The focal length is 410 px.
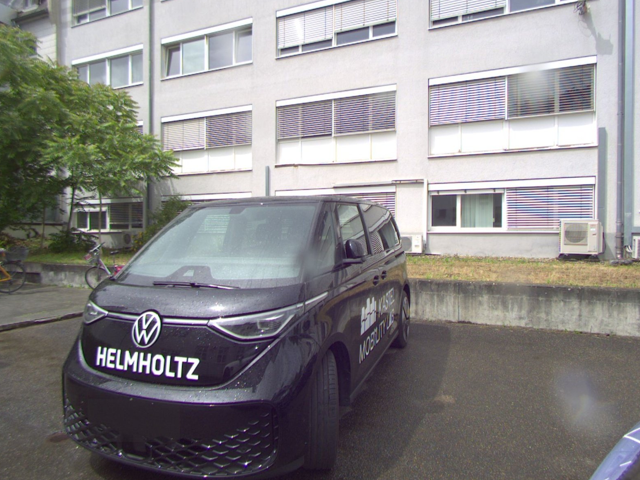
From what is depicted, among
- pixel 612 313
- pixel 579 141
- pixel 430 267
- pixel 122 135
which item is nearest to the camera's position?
pixel 612 313

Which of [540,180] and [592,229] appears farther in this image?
[540,180]

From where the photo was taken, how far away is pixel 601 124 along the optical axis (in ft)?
35.1

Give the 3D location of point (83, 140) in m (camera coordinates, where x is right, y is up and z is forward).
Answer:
(-7.25, 2.94, 12.23)

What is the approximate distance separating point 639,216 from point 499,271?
540 centimetres

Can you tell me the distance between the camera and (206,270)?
9.48 ft

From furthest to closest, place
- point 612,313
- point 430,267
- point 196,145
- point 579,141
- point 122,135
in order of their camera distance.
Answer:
point 196,145
point 122,135
point 579,141
point 430,267
point 612,313

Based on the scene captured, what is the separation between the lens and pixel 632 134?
34.0 feet

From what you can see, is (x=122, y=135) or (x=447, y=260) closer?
(x=447, y=260)

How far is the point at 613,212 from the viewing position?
1063 cm

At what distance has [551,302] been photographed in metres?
6.36

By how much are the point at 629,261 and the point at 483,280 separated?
5.27 meters

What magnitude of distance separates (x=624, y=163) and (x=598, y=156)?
0.59 meters

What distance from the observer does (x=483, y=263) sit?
9.56 meters

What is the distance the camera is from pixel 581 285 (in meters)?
6.54

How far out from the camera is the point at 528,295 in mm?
6485

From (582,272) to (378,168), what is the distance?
671 cm

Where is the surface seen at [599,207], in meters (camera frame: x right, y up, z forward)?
(7.28, 0.81, 10.74)

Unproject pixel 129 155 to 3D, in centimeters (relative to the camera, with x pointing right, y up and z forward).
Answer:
(-562, 239, 1183)

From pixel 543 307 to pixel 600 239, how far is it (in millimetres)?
5455

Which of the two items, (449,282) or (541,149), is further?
(541,149)

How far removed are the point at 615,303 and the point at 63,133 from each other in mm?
13858

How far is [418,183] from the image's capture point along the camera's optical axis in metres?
12.4
